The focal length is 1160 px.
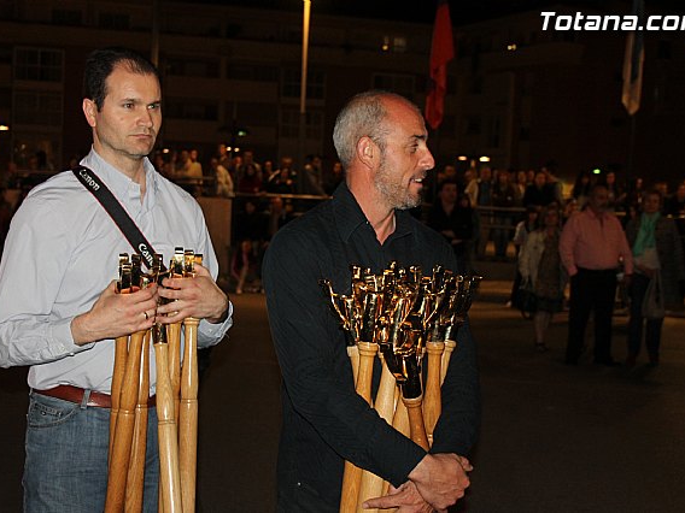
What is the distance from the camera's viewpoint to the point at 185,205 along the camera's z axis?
4212mm

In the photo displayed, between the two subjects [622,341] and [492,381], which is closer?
[492,381]

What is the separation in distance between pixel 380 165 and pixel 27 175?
24.2m

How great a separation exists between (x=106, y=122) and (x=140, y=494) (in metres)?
1.25

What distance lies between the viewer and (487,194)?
26.9 metres

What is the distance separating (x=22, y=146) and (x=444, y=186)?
42.3 metres

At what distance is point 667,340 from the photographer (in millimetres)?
17150

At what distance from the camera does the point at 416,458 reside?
133 inches

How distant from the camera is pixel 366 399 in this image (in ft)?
11.2

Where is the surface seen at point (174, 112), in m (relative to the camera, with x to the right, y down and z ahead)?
(-8.85, -7.58, 61.02)

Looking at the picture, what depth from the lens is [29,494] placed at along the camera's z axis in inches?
152

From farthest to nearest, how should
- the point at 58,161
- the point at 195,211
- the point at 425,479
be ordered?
the point at 58,161, the point at 195,211, the point at 425,479

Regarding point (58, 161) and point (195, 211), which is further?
point (58, 161)

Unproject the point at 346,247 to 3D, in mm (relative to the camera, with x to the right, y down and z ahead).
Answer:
(14, -30, 3818)

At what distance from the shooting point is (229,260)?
23.8 metres

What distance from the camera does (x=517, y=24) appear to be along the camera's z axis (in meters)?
57.2

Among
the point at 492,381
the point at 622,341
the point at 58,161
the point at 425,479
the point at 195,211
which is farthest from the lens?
the point at 58,161

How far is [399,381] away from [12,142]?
188ft

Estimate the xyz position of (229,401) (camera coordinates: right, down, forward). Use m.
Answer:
(-1.04, 1.34, 10.69)

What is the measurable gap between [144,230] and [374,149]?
0.85 meters

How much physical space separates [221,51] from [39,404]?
5681cm

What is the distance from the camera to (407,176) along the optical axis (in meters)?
3.85

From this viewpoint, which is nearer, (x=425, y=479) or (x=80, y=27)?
(x=425, y=479)
